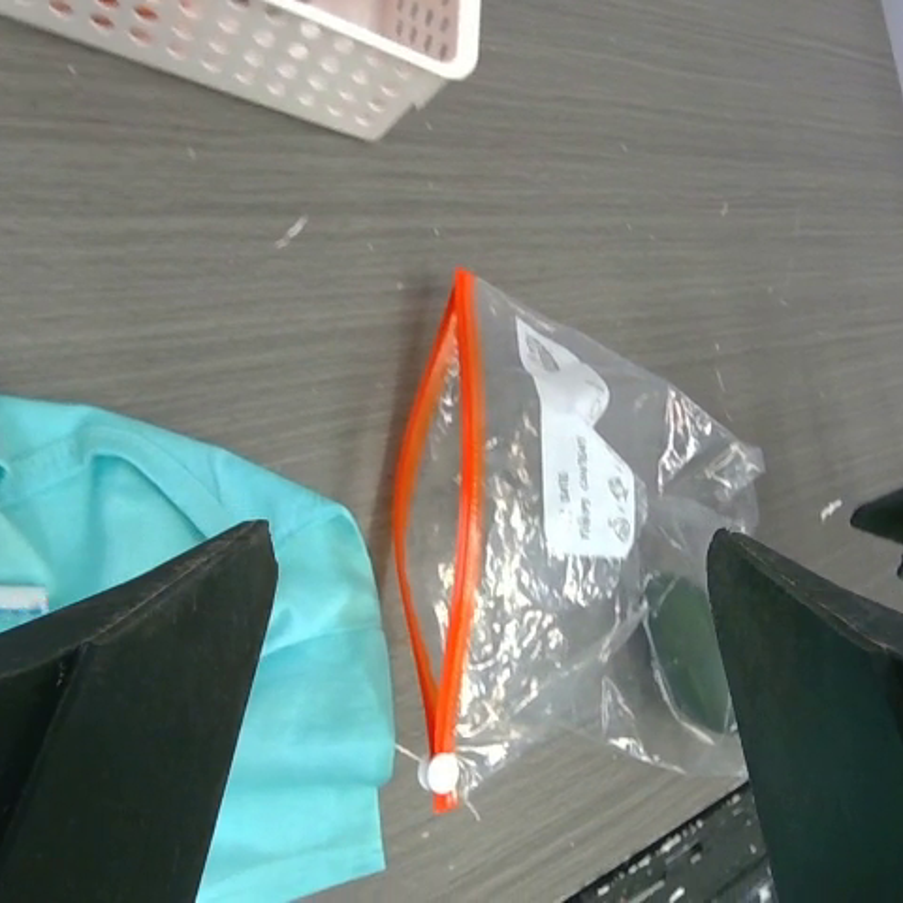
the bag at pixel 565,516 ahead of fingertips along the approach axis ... 11 cm
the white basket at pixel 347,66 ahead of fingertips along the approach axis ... 26 cm
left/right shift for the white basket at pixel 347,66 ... left by 7 cm
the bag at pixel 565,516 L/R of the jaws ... right
